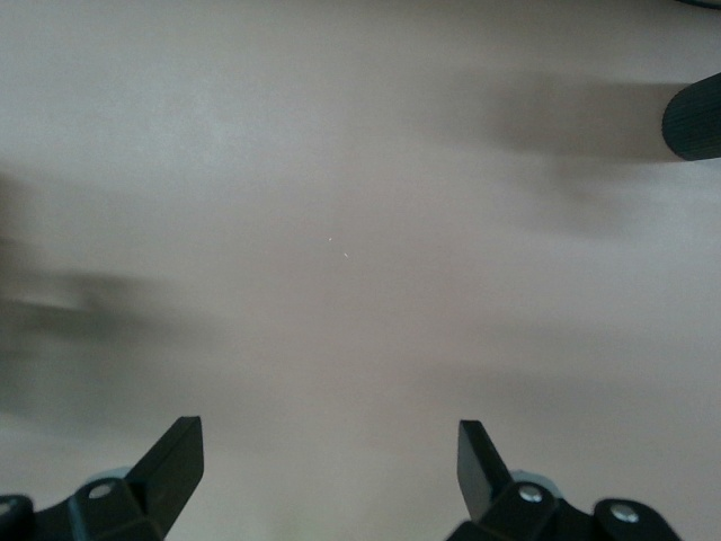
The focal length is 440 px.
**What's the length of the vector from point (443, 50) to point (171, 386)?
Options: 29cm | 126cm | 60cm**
60cm

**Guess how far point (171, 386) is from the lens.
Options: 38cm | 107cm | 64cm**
64cm

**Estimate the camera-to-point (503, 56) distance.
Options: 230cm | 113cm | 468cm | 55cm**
55cm

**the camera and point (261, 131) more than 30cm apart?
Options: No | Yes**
Yes

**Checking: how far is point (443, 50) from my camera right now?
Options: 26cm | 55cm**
55cm

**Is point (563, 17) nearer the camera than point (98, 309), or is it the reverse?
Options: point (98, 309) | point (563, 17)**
point (563, 17)

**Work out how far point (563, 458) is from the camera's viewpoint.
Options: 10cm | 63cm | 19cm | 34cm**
63cm

